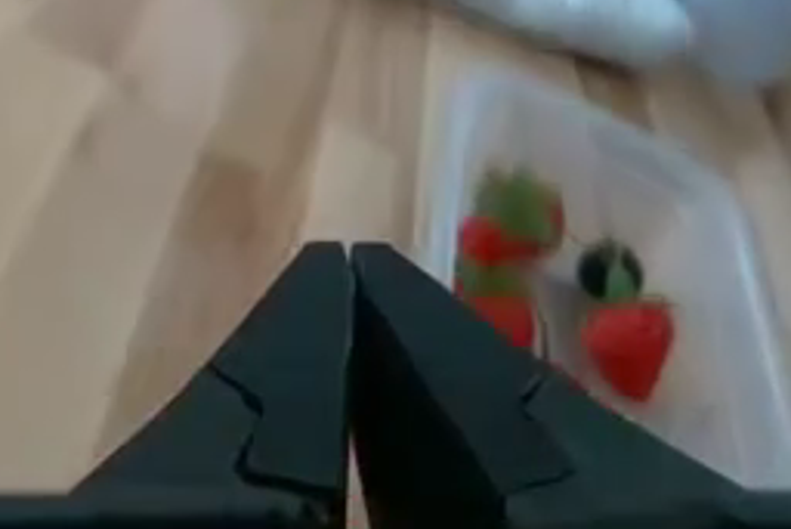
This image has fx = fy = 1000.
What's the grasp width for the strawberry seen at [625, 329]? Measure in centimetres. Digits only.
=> 2.9
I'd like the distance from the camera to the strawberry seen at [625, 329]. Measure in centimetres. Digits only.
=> 35.4
